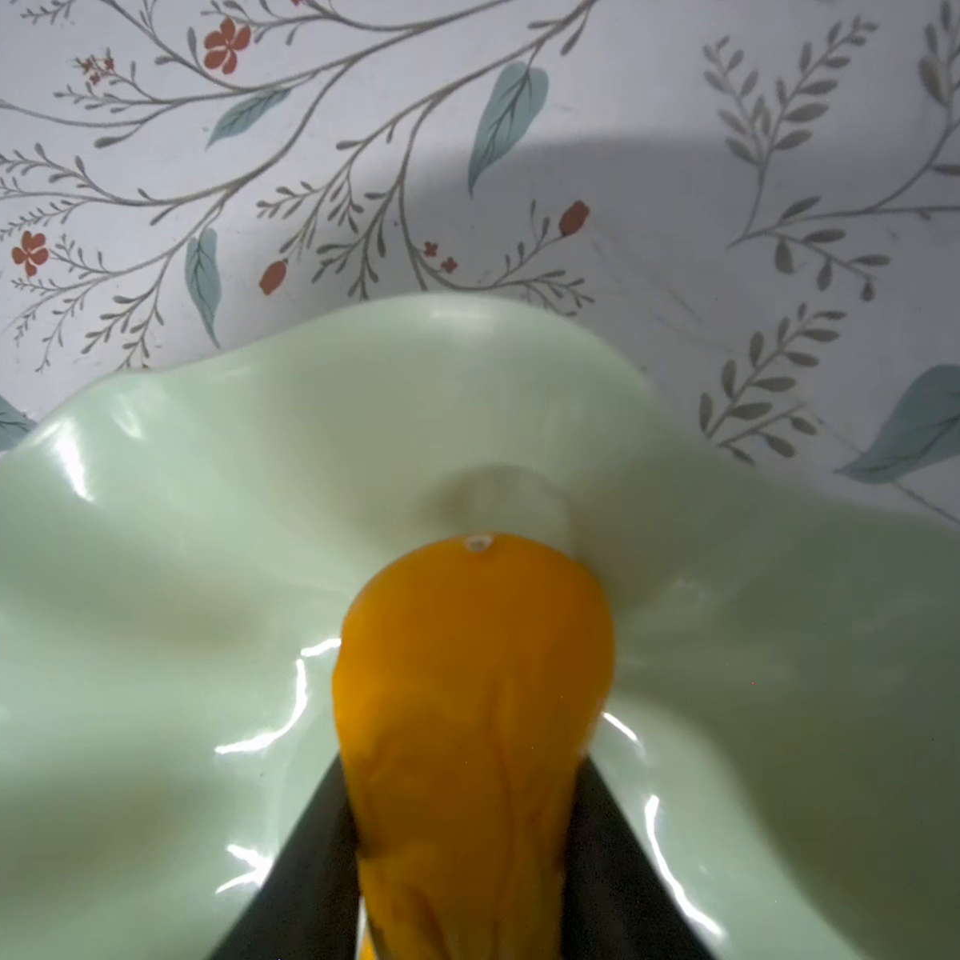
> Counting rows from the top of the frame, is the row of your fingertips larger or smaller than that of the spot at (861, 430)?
Larger.
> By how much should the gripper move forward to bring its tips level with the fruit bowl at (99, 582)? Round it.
About 1 in.
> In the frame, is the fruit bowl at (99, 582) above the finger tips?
Yes.
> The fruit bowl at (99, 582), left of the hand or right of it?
Left.
